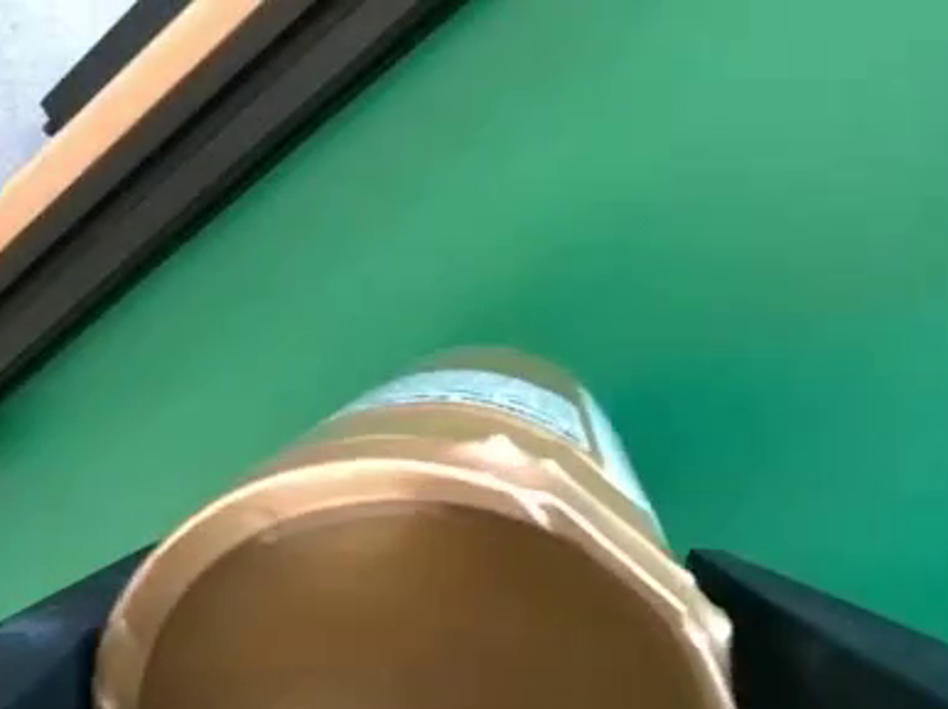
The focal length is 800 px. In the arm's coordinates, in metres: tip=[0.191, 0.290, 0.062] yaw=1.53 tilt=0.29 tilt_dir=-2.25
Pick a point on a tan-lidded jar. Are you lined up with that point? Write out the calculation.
Tan-lidded jar: pixel (416, 663)
Going straight down, the gripper lands at: (437, 589)
Offset right in the picture ~ 0.002 m
Offset up in the picture ~ 0.002 m
Picture right, in the arm's axes = (cos(yaw), sin(yaw)) = (cos(1.53), sin(1.53)) = (0.041, 0.999)
Picture up, in the arm's axes = (-sin(yaw), cos(yaw)) = (-0.999, 0.041)
Move = offset right * picture right + offset up * picture up = 0.002 * (0.041, 0.999) + 0.002 * (-0.999, 0.041) = (-0.002, 0.002) m
Goal = tip + move = (0.191, 0.290) + (-0.002, 0.002) = (0.189, 0.292) m
Length of the move = sqrt((-0.002)**2 + 0.002**2) = 0.003 m
Lined up (within 0.02 m)? 0.003 < 0.02, so yes
